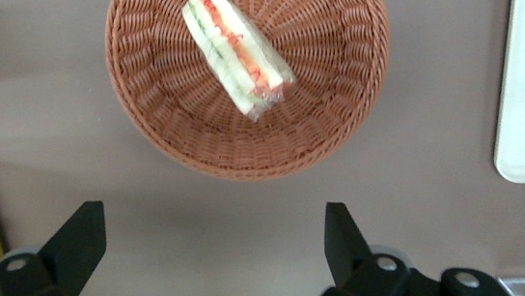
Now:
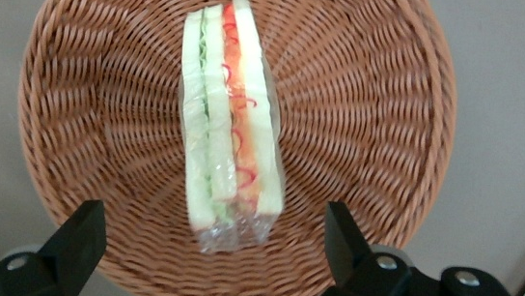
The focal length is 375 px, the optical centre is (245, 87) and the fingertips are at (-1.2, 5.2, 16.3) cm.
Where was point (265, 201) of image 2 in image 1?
[271, 80]
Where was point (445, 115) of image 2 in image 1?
[378, 12]
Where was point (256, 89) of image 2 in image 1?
[238, 28]
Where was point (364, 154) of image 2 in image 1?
[339, 53]
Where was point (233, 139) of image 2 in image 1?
[240, 61]
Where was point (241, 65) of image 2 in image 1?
[223, 19]
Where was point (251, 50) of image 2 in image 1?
[224, 8]
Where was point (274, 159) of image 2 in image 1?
[264, 57]
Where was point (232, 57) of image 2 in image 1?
[217, 18]
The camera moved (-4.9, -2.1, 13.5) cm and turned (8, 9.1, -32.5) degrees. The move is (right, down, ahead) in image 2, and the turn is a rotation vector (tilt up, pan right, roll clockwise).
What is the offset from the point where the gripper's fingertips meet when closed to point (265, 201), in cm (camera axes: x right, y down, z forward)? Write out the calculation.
In image 1: (271, 80)
Lens distortion: small
Corrected for the turn = (271, 80) rotated by (-8, -9.1, 32.5) degrees = (199, 129)
Shift in y = 129 - 201 = -72 px
Pixels from centre = 129 - 87 = 42 px
Depth = (focal length * move down - pixels from centre * move ahead) / shift = (375 * (-2.1) - 42 * 13.5) / (-72) = (-787.5 - 567) / (-72) = -1354.5 / (-72) = 18.8 cm
Right of the camera = (x - centre x) * depth / focal length = (265 - 245) * 18.8 / 375 = 1.0 cm
Down from the camera = (y - centre y) * depth / focal length = (201 - 87) * 18.8 / 375 = 5.7 cm
From the fingertips = (right, down, depth) - fingertips = (1.0, 5.7, 18.8) - (-1.2, 5.2, 16.3) = (2.2, 0.5, 2.5) cm
Between the fingers? no
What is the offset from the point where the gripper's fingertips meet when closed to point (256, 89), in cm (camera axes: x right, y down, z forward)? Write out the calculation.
In image 1: (238, 28)
Lens distortion: small
Corrected for the turn = (238, 28) rotated by (-8, -9.1, 32.5) degrees = (200, 67)
Shift in x = 200 - 256 = -56 px
Pixels from centre = 200 - 245 = -45 px
Depth = (focal length * move right - pixels from centre * move ahead) / shift = (375 * (-4.9) - (-45) * 13.5) / (-56) = (-1837.5 - (-607.5)) / (-56) = -1230 / (-56) = 22.0 cm
Right of the camera = (x - centre x) * depth / focal length = (256 - 245) * 22.0 / 375 = 0.6 cm
Down from the camera = (y - centre y) * depth / focal length = (89 - 87) * 22.0 / 375 = 0.1 cm
From the fingertips = (right, down, depth) - fingertips = (0.6, 0.1, 22.0) - (-1.2, 5.2, 16.3) = (1.8, -5.1, 5.7) cm
Between the fingers? no
